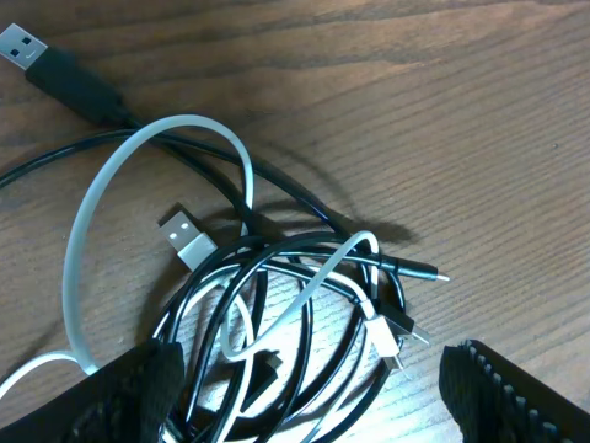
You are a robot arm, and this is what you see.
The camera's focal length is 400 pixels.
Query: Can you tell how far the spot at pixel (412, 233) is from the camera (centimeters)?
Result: 18.9 centimetres
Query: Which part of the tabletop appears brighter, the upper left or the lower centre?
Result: The lower centre
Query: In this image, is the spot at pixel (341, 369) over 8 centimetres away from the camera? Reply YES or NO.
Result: YES
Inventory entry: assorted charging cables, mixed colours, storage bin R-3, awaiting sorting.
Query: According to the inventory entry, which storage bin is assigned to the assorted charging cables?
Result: Bin R-3
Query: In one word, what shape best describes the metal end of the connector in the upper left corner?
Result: Rectangular
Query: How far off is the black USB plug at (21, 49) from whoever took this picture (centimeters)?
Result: 14.0 centimetres
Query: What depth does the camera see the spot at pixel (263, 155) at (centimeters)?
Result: 17.0 centimetres
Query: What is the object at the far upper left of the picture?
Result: A black USB plug
